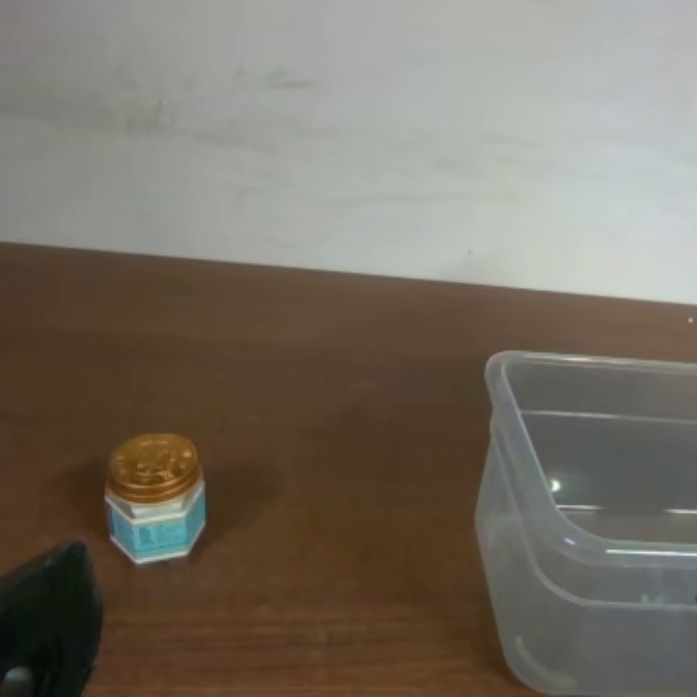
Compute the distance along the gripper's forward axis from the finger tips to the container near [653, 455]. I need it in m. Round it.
I'd say 0.22 m.

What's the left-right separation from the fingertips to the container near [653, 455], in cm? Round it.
Something like 14 cm right.

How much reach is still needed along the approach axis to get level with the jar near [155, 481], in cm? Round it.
Still 15 cm.

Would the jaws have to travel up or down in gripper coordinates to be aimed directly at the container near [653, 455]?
Move the gripper down.

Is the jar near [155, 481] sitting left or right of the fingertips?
Left, no doubt.

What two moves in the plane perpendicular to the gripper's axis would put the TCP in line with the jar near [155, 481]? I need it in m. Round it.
It's 0.11 m left and 0.10 m down in the gripper's frame.

